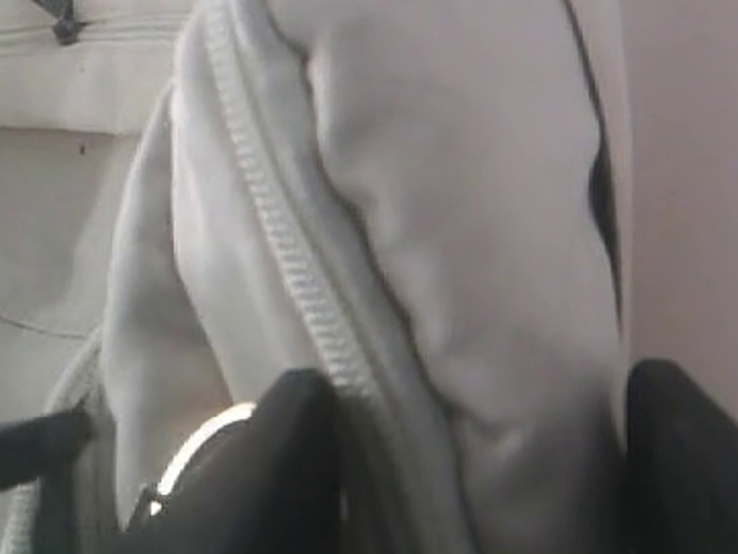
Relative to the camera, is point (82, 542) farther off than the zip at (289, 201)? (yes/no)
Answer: Yes.
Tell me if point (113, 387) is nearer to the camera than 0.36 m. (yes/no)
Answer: Yes.
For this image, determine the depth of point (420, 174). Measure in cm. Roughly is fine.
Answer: About 12 cm.
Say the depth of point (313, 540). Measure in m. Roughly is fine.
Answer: About 0.11 m.
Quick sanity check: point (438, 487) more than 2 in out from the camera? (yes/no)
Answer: Yes.
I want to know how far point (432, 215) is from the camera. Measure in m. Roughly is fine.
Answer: About 0.12 m.
